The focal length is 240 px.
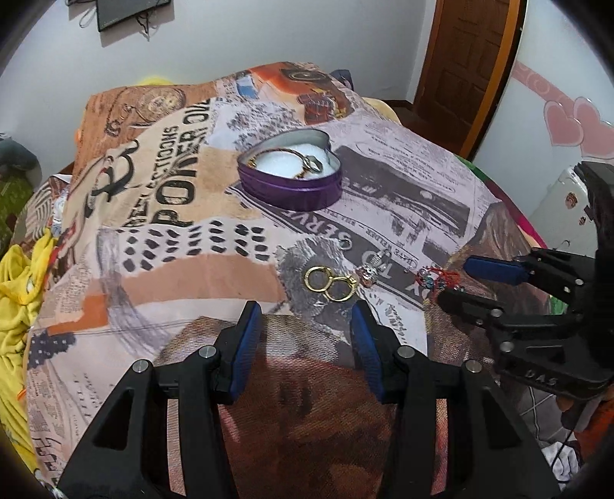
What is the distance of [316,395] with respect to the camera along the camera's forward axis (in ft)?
0.33

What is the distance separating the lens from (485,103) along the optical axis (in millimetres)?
710

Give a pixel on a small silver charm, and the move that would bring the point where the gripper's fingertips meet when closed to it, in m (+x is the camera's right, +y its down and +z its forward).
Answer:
(370, 268), offset (0.046, -0.019, 0.038)

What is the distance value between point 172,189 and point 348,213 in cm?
16.8

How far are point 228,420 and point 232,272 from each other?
9.1cm

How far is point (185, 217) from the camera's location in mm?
190

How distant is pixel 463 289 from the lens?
15.3 centimetres

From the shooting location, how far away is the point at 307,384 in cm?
10.5

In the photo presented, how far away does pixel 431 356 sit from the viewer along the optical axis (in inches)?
4.68

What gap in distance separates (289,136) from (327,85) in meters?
0.43

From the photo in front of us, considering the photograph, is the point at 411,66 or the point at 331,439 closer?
the point at 331,439

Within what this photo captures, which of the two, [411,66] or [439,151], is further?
[411,66]

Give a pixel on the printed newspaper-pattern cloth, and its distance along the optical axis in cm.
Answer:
[403,180], 23.3 cm

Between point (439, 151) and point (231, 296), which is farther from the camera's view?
point (439, 151)

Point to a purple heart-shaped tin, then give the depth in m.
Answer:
(295, 188), 0.190 m

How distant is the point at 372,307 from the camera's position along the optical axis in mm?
148

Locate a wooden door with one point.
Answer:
(464, 65)

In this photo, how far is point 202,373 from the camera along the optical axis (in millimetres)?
64

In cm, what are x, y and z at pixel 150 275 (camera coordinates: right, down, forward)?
(-10.4, 1.8, 13.0)

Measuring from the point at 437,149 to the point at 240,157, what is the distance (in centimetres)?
27.9

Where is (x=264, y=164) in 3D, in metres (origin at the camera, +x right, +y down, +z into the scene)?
(-0.042, -0.081, 0.217)
